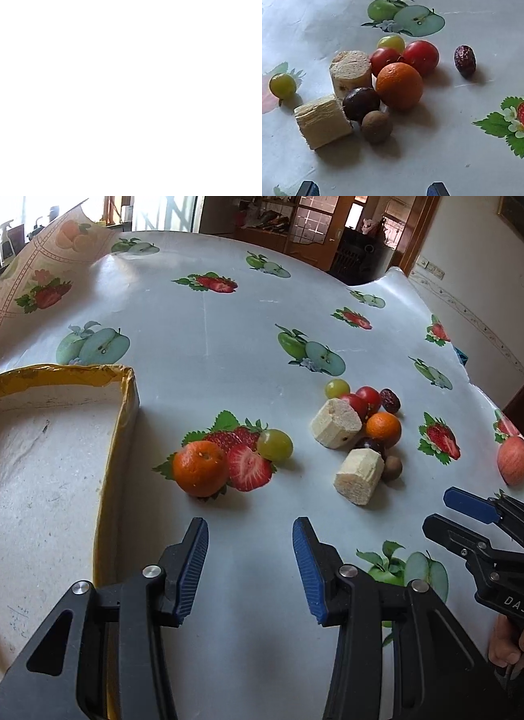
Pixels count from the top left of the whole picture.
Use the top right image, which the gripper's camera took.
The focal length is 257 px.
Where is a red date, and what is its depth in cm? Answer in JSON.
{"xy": [465, 61], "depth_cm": 19.7}
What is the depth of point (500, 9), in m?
0.265
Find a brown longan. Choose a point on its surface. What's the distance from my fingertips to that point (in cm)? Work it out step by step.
Where the fingertips would meet: at (373, 192), depth: about 12.9 cm
Brown longan: at (376, 126), depth: about 16.9 cm
Forward = object depth - fingertip depth = 16.9 - 12.9 = 4.0 cm
Right of the fingertips: about 0.2 cm
Down from the fingertips: about -3.4 cm
Total distance = sqrt(forward^2 + right^2 + down^2) = sqrt(4.0^2 + 0.2^2 + (-3.4)^2) = 5.3 cm
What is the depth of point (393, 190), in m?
0.153
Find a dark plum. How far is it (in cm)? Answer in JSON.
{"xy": [360, 103], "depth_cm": 18.3}
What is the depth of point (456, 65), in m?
0.207
